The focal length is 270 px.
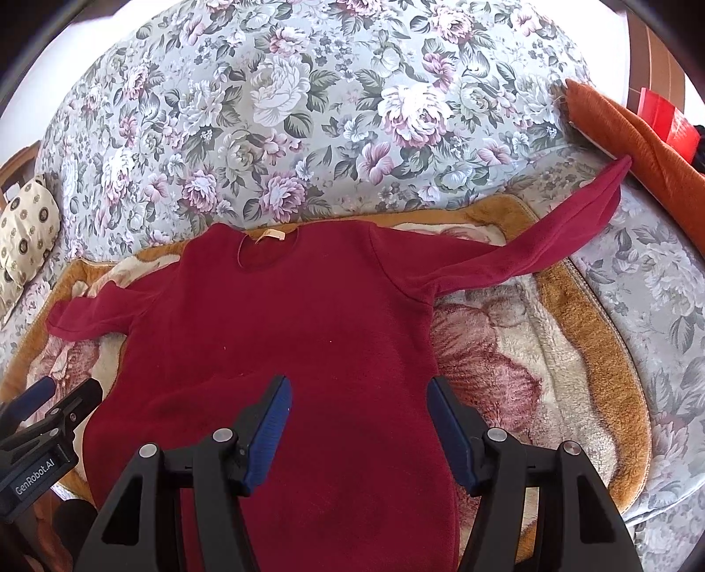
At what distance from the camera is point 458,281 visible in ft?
0.760

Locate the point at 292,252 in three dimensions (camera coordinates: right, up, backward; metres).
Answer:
(-0.082, 0.078, -0.344)

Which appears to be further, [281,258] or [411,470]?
[281,258]

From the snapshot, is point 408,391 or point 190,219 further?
point 190,219

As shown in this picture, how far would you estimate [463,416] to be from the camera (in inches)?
3.28

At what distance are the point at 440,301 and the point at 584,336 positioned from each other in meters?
0.161

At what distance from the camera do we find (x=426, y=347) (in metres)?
0.222

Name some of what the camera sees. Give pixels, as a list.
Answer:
- orange cloth (639, 145)

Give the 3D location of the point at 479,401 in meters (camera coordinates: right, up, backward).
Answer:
(0.098, -0.070, -0.191)

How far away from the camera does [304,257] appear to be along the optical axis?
0.331 meters

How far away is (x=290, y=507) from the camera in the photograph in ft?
0.482

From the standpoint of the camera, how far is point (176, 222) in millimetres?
406

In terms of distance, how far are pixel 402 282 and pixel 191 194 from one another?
0.392m

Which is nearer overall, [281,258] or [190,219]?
[281,258]

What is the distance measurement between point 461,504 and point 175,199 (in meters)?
0.575

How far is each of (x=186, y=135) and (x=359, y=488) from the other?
559mm

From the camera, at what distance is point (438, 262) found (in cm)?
29.0

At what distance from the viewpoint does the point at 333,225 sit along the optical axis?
370 millimetres
